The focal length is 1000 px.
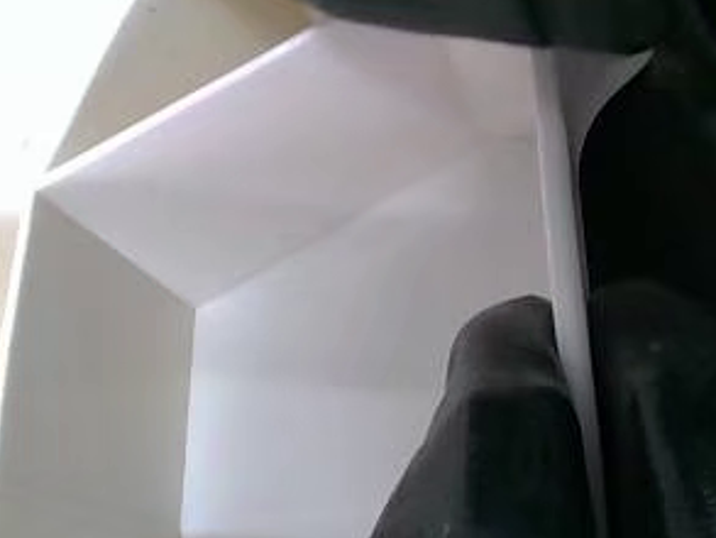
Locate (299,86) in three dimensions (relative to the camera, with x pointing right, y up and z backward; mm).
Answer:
(-6, 20, -113)

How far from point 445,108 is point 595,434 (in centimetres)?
5.7

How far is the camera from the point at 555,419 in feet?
0.22

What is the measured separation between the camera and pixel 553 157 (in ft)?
0.29

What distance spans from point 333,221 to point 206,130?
0.02m

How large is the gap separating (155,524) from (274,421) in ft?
0.06

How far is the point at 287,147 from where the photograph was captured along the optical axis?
12.0cm

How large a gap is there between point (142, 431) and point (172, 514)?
0.01 metres

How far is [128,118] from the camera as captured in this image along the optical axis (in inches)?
5.10

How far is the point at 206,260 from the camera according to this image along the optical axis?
0.13 metres

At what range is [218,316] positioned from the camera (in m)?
0.14

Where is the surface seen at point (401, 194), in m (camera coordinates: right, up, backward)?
(0.006, 0.010, -0.132)

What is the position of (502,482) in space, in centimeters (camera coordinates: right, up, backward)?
(0.9, -1.4, -6.3)

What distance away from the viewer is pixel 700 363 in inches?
2.78

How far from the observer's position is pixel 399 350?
125mm

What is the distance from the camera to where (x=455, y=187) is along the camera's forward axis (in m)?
0.13

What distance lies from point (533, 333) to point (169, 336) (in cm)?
6.6

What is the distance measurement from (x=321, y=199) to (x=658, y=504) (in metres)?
0.08
